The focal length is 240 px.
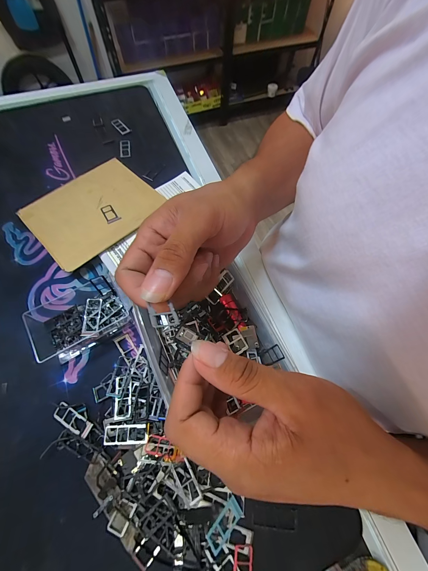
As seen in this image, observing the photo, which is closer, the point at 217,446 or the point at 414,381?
the point at 217,446

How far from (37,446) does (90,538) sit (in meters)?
0.087

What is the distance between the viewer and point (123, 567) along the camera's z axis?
186 mm

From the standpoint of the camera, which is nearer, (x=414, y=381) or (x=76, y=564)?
(x=414, y=381)

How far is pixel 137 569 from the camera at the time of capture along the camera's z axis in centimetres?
18.6

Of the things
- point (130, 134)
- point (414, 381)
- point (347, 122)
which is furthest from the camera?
point (130, 134)

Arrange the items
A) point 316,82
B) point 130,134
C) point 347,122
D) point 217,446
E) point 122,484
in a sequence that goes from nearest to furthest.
1. point 217,446
2. point 347,122
3. point 122,484
4. point 316,82
5. point 130,134

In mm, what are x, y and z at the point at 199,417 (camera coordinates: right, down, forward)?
(-8, 73, 133)

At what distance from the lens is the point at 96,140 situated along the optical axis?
1.323ft

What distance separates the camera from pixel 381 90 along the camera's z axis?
15.1cm

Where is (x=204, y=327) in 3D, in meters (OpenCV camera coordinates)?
(-0.011, 0.045, 0.258)

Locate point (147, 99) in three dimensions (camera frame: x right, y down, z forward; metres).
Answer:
(-0.134, -0.376, 0.483)

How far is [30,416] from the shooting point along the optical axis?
0.230m

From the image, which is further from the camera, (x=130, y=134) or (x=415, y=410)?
(x=130, y=134)

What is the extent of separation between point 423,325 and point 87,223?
354 mm

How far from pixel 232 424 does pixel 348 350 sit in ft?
0.374

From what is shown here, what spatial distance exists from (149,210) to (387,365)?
306mm

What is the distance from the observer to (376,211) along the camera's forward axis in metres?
0.146

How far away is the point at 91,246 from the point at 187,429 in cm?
24.9

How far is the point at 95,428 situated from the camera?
0.223 meters

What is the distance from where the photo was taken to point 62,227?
317mm

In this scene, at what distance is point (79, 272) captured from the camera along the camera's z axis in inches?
11.53
